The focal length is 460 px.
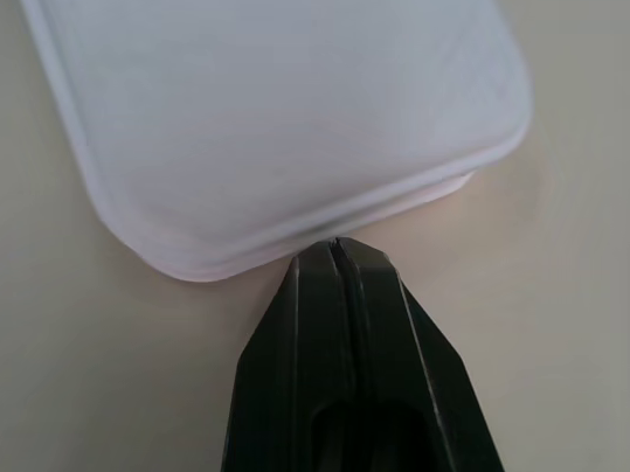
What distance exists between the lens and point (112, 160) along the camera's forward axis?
0.09m

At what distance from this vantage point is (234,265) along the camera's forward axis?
3.56 inches

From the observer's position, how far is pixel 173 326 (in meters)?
0.09

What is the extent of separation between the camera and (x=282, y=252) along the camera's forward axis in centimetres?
9.1

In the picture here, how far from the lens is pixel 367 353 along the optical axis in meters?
0.06

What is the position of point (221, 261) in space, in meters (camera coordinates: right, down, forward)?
(-0.018, 0.005, 0.090)

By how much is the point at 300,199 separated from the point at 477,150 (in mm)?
43

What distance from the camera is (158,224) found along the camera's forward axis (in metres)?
0.09

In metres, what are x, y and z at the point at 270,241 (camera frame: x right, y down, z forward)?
(-0.009, 0.001, 0.091)

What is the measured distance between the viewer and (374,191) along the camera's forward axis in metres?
0.10

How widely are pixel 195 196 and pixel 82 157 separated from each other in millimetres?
24

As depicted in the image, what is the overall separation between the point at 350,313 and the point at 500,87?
0.247 ft

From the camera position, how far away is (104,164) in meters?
0.09

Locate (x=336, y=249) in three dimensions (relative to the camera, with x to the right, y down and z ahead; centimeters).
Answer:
(0.4, 0.2, 8.0)

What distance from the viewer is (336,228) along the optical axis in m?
0.10

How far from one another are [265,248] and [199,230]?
0.01 m

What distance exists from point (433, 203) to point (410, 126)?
0.02 m
